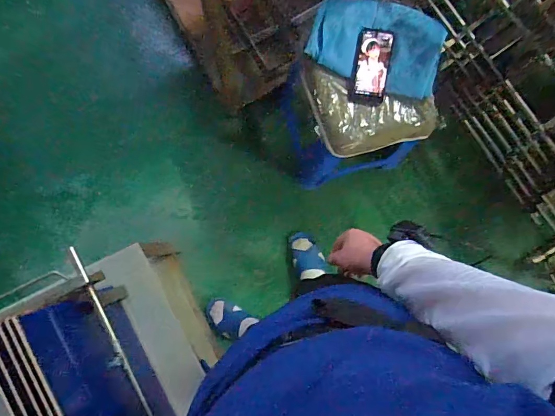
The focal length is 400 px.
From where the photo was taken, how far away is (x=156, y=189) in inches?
57.46

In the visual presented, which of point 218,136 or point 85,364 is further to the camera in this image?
point 218,136

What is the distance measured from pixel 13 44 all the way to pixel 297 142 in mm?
991

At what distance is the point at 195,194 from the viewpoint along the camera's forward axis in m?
1.45

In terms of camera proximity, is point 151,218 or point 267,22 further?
point 151,218

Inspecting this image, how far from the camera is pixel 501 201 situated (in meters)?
1.30

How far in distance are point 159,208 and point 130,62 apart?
0.52 m

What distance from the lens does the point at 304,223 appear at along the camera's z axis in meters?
1.39

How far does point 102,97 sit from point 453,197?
1.32m

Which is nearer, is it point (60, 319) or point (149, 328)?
point (60, 319)

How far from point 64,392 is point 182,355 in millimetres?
270

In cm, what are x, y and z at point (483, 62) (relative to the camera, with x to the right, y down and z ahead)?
(56.5, -39.8, 108.6)

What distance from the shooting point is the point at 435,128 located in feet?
3.39

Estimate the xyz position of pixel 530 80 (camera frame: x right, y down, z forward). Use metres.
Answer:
(0.633, -0.320, 0.992)

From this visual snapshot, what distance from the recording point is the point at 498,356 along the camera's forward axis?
0.32 metres

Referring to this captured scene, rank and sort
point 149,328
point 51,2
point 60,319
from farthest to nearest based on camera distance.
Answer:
point 51,2
point 149,328
point 60,319

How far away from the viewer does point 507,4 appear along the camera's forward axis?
90.4 centimetres

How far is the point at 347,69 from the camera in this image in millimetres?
966

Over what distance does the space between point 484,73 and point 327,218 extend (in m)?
0.64

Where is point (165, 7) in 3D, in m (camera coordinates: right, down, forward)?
(-0.381, -0.681, 1.346)

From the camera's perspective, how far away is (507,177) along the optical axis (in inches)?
48.51

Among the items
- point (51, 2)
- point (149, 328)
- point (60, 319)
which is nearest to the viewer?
point (60, 319)

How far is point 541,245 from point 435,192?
38.2 cm
